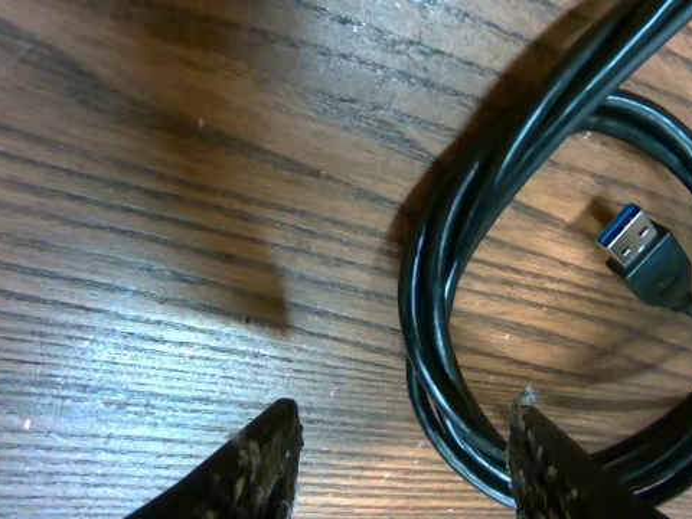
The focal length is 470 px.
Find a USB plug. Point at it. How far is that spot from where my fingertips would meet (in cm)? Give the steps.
Where the fingertips would meet: pixel (406, 426), depth ≈ 9.5 cm
USB plug: pixel (648, 258), depth ≈ 11.5 cm
Ahead = object depth - fingertip depth = 11.5 - 9.5 = 2.0 cm
Right of the fingertips ≈ 5.9 cm
Down from the fingertips ≈ -3.4 cm
Total distance = √(ahead² + right² + down²) = √(2.0² + 5.9² + (-3.4)²) = 7.1 cm
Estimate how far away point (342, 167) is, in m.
0.10
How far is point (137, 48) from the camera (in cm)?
7.7
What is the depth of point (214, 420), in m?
0.11
